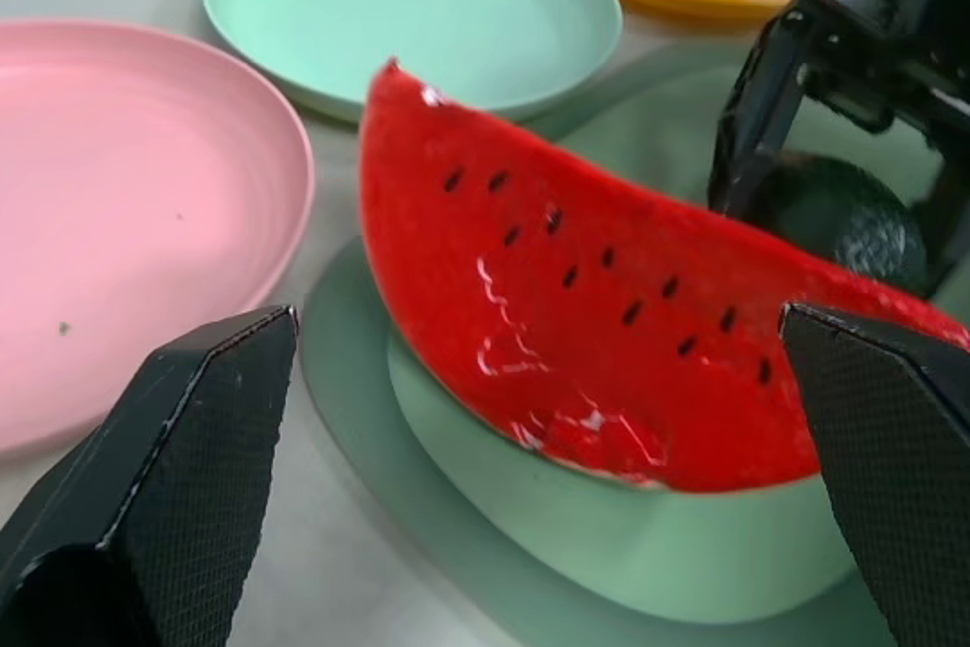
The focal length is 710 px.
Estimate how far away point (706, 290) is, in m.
0.159
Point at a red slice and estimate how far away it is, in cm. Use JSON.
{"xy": [597, 313], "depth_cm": 17.3}
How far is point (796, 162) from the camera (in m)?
0.222
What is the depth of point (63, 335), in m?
0.209
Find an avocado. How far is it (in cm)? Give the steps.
Pixel: (818, 202)
Edge pixels: (766, 179), (926, 252)
Span in the image = sqrt((926 - 766)^2 + (252 - 179)^2) = 176 px
True span: about 5.1 cm
Depth = focal length * true span / span in the image = 710 * 5.1 / 176 = 20.6 cm
